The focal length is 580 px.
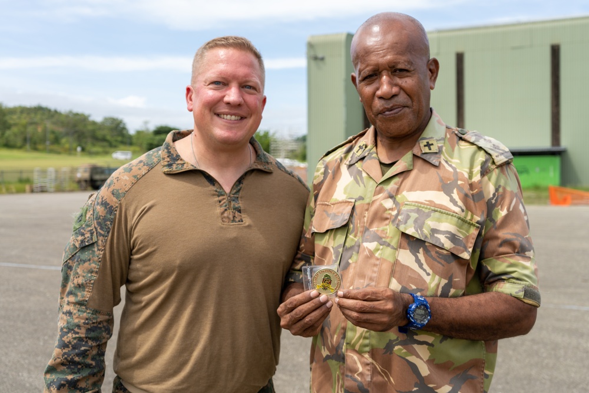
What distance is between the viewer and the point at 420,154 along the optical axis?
267 cm

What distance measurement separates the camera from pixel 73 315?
2725 mm

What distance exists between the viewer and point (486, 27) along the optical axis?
122ft

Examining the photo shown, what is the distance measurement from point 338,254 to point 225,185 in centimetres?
67

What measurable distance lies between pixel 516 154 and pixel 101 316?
37803mm

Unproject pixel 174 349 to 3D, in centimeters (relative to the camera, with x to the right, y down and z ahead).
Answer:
(-57, 73, 276)

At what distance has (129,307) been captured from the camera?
291 centimetres

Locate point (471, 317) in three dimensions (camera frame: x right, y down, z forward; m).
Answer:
(0.74, 0.50, 2.41)

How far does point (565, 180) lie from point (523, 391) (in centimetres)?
3487

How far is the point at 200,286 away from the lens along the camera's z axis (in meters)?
2.77

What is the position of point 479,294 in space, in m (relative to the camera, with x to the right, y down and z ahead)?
(0.79, 0.42, 2.47)

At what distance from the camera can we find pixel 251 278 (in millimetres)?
2838

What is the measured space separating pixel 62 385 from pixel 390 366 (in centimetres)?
151

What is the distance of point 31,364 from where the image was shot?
5.75 m

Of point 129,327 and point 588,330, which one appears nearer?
point 129,327

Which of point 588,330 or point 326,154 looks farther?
point 588,330

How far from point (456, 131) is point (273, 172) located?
994 mm

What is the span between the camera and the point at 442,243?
2.51 metres

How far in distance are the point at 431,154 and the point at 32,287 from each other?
8.16 meters

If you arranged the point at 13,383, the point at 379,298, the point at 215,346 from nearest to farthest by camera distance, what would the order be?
1. the point at 379,298
2. the point at 215,346
3. the point at 13,383

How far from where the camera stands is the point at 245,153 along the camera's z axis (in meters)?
3.08

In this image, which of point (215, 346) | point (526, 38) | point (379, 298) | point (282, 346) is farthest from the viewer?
point (526, 38)
